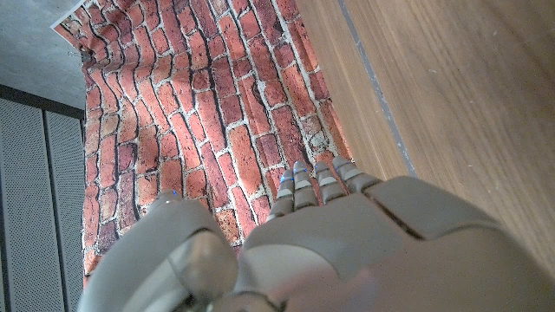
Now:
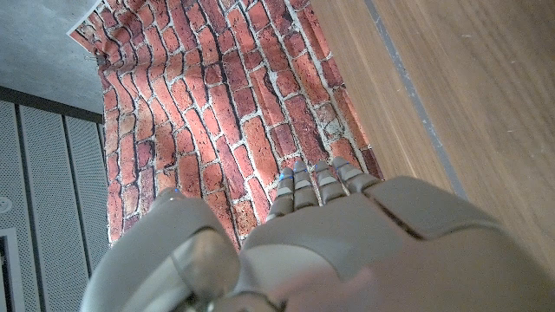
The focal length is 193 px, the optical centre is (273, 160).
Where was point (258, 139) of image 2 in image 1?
[244, 148]
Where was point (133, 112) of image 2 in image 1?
[116, 112]
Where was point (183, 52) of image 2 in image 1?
[172, 55]
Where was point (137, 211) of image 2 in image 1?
[114, 217]
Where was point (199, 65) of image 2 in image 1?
[188, 69]
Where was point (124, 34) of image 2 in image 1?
[112, 32]
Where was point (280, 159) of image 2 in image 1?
[264, 169]
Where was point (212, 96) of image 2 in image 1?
[198, 102]
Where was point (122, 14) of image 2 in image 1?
[111, 12]
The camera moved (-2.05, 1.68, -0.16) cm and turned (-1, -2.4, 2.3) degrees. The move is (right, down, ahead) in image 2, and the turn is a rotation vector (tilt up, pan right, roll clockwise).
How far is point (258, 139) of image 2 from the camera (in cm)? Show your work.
Match in image 1: (244, 148)
Lens distortion: small
Corrected for the turn = (244, 148) rotated by (1, 2.4, -2.3) degrees = (252, 146)
Disparity in y = 146 - 139 = 7 px, too small to triangulate
Estimated depth: about 54.9 cm
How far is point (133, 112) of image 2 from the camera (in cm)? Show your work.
Match in image 1: (116, 112)
Lens distortion: small
Corrected for the turn = (116, 112) rotated by (1, 2.4, -2.3) degrees = (127, 116)
Disparity in x = 127 - 133 = -6 px, too small to triangulate
Estimated depth: about 76.3 cm
